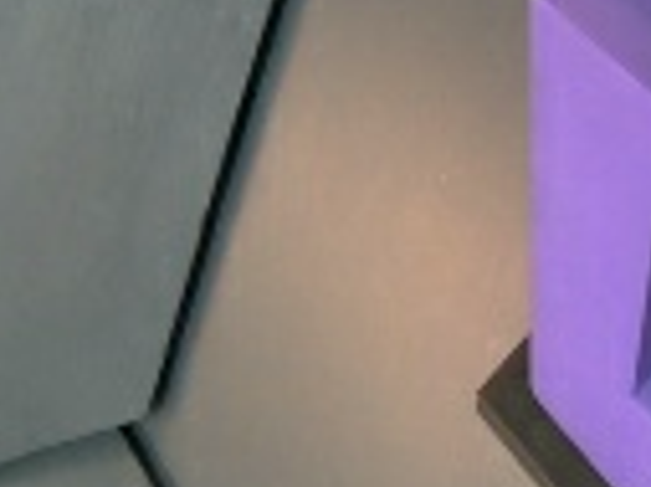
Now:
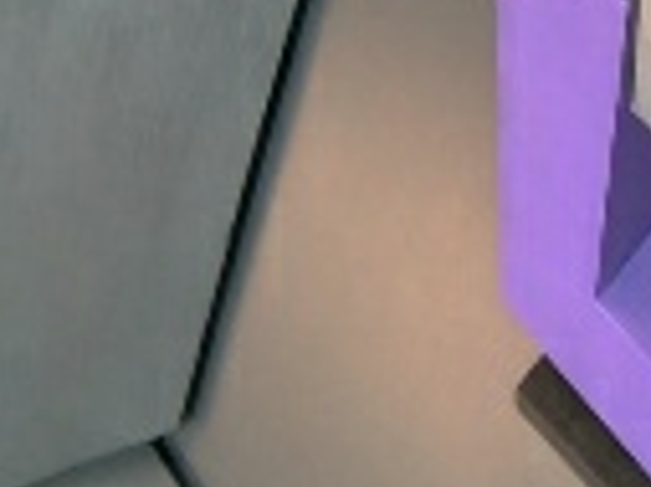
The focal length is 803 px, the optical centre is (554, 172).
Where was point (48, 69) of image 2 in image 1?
[22, 45]
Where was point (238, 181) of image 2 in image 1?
[213, 169]
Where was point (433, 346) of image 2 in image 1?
[402, 345]
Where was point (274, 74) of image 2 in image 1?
[251, 61]
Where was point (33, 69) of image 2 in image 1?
[6, 44]
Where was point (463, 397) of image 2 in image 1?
[431, 398]
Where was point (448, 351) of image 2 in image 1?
[417, 351]
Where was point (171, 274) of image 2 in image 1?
[143, 259]
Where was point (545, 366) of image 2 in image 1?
[509, 371]
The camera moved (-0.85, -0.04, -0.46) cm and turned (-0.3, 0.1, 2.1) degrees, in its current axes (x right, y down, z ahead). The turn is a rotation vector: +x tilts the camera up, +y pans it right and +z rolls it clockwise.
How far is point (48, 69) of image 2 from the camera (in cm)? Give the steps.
In image 1: (22, 45)
Lens distortion: small, but non-square pixels can throw off triangulation
Estimated depth ≈ 29.0 cm
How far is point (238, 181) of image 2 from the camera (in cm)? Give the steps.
In image 1: (213, 169)
Lens distortion: small
Corrected for the turn = (213, 169) rotated by (0.3, -0.1, -2.1) degrees = (211, 177)
Shift in x = 211 − 238 = -27 px
Pixels from centre = 211 − 554 = -343 px
Depth = (focal length × move right − pixels from centre × move ahead) ÷ shift = (803 × (-0.85) − (-343) × (-0.46)) ÷ (-27) = (-682.55 − 157.78) ÷ (-27) = -840.33 ÷ (-27) = 31.1 cm
